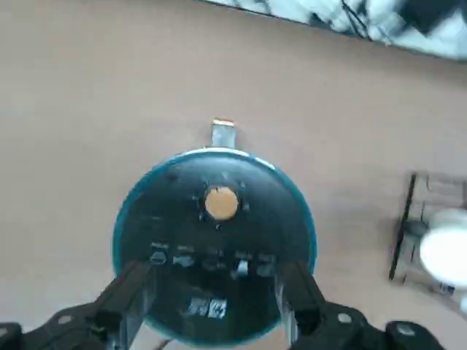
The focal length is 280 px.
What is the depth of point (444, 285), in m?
0.574
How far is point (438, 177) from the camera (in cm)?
55.9
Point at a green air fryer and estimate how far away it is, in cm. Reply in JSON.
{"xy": [214, 215], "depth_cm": 26.6}
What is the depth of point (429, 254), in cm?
44.1
